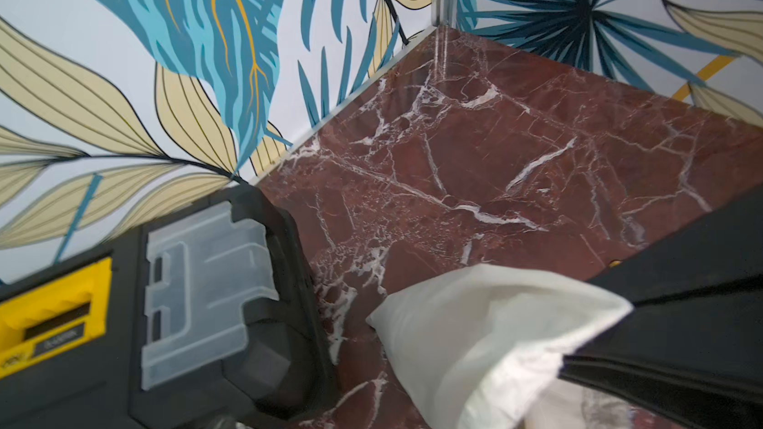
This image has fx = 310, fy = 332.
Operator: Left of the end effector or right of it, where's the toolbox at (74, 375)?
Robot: Left, as far as I can tell.
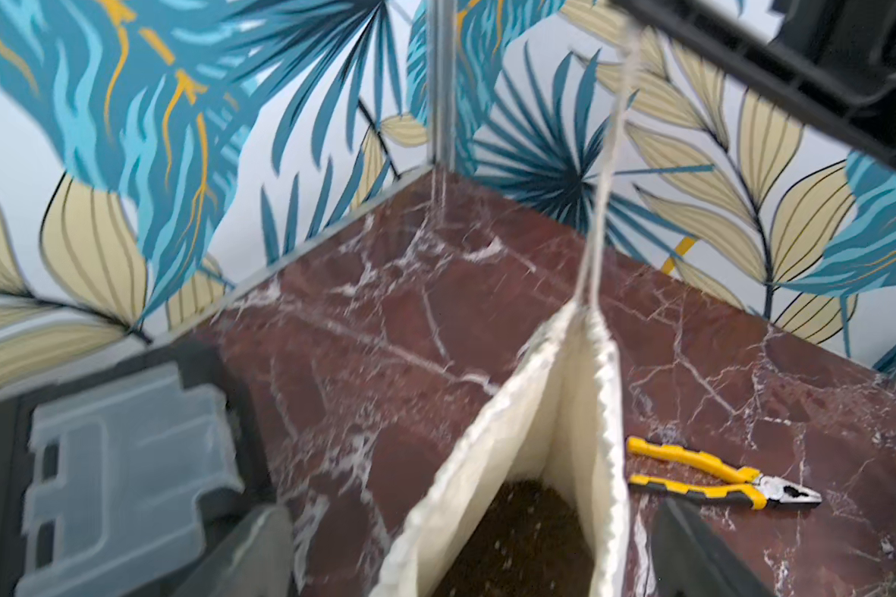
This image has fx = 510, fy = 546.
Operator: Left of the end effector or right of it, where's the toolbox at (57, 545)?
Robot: Left, as far as I can tell.
